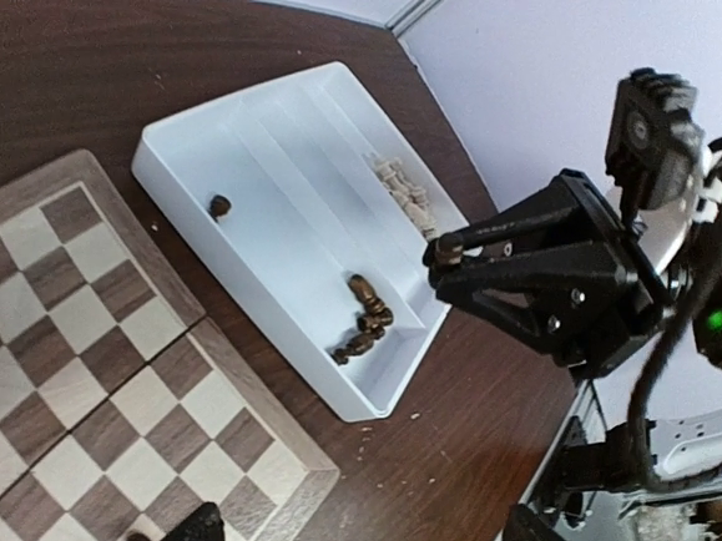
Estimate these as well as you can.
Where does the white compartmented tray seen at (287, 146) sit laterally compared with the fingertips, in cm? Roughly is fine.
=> From here, 7 centimetres left.
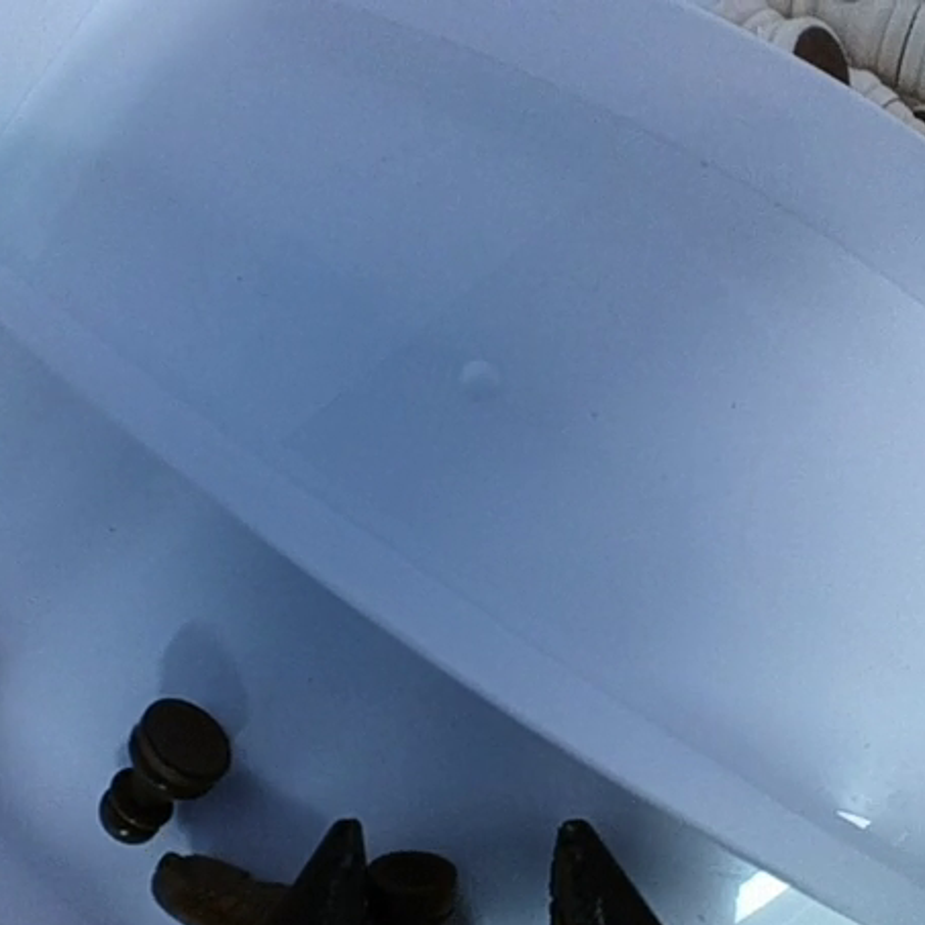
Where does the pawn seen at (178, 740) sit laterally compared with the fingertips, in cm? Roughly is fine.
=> From here, 4 centimetres left.
